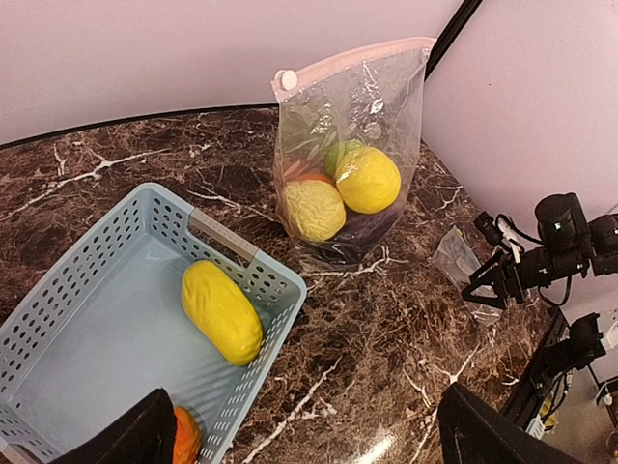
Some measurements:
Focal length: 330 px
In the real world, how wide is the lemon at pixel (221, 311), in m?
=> Close to 0.059 m.
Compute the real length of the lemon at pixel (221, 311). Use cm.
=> It's about 11.3 cm long.
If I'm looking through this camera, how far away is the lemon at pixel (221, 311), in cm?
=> Depth: 31.1 cm.
